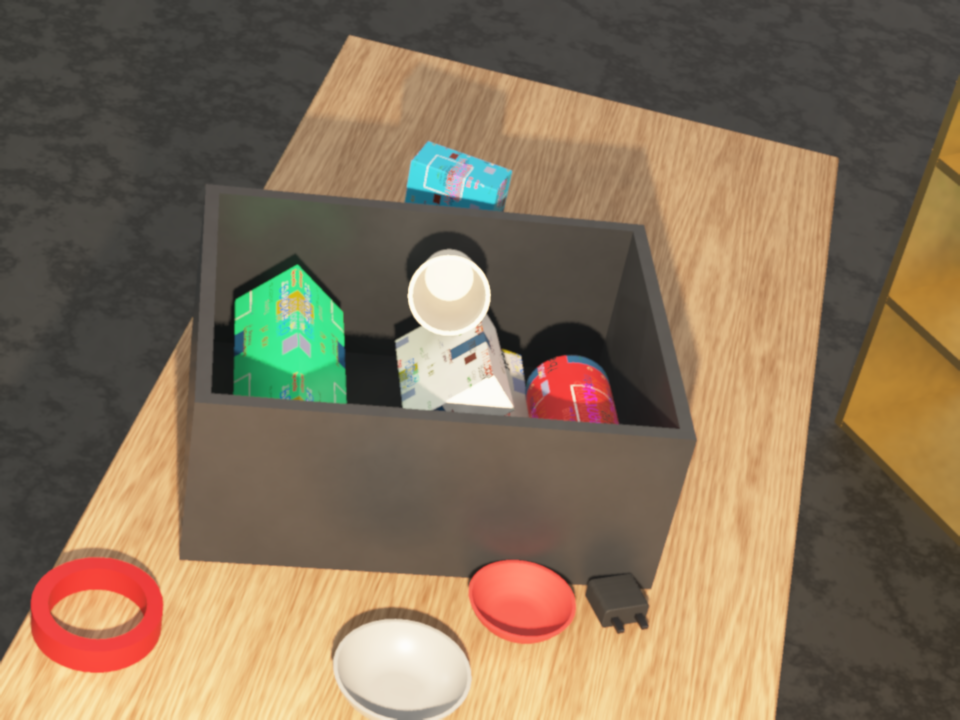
What is the depth value of the bowl near (521, 601) (feet)? Return JSON.
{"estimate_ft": 5.4}
Looking from the camera, how much further away is the surface at (585, 190) than the plug near (617, 602) (feet)? Return JSON.
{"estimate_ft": 1.7}
Range to the box near (454, 371) (feet)? Return JSON.
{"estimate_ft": 5.4}
Now determine: the surface at (80, 571) or the surface at (359, 325), which is farther from the camera? Return JSON.
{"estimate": "surface at (359, 325)"}
